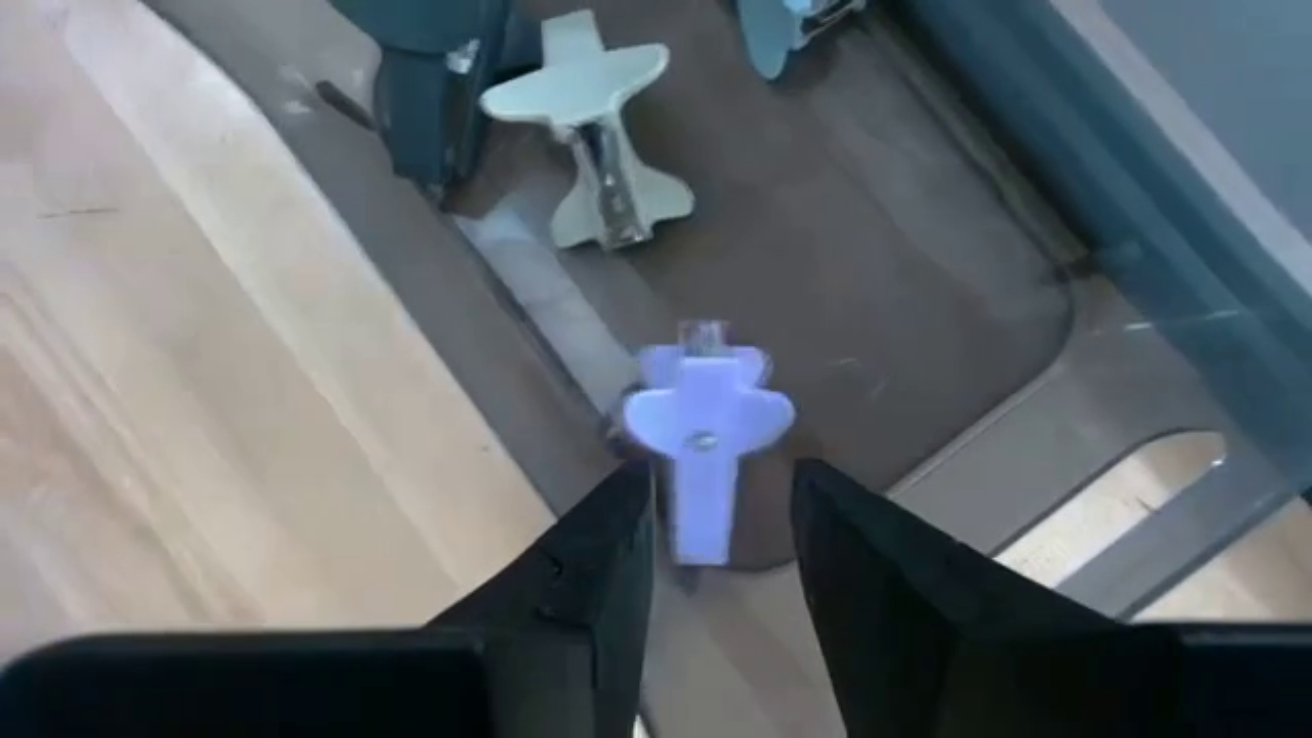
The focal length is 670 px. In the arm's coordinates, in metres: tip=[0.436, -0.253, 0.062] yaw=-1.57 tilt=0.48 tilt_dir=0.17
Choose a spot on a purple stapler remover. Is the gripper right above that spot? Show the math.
Purple stapler remover: at (702, 433)
Where the gripper would land: (733, 480)
Gap right in the picture ≈ -0.006 m
Gap up in the picture ≈ 0.009 m
Picture right, in the arm's axes = (cos(yaw), sin(yaw)) = (cos(-1.57), sin(-1.57)) = (0.001, -1.000)
Picture up, in the arm's axes = (-sin(yaw), cos(yaw)) = (1.000, 0.001)
Move = gap right × picture right + gap up × picture up = -0.006 × (0.001, -1.000) + 0.009 × (1.000, 0.001) = (0.009, 0.006) m
New position = tip + move = (0.436, -0.253) + (0.009, 0.006) = (0.445, -0.247) m
Length of the move = √(0.009² + 0.006²) = 0.011 m
Lined up (within 0.02 m)? 0.011 < 0.02, so yes
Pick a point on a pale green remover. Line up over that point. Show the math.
Pale green remover: at (585, 93)
Where the gripper would land: (733, 480)
Gap right in the picture ≈ -0.029 m
Gap up in the picture ≈ 0.076 m
Picture right, in the arm's axes = (cos(yaw), sin(yaw)) = (cos(-1.57), sin(-1.57)) = (0.001, -1.000)
Picture up, in the arm's axes = (-sin(yaw), cos(yaw)) = (1.000, 0.001)
Move = gap right × picture right + gap up × picture up = -0.029 × (0.001, -1.000) + 0.076 × (1.000, 0.001) = (0.076, 0.029) m
New position = tip + move = (0.436, -0.253) + (0.076, 0.029) = (0.512, -0.224) m
Length of the move = √(0.076² + 0.029²) = 0.081 m
Lined up to begin with (within 0.02 m)? 0.081 ≥ 0.02, so no
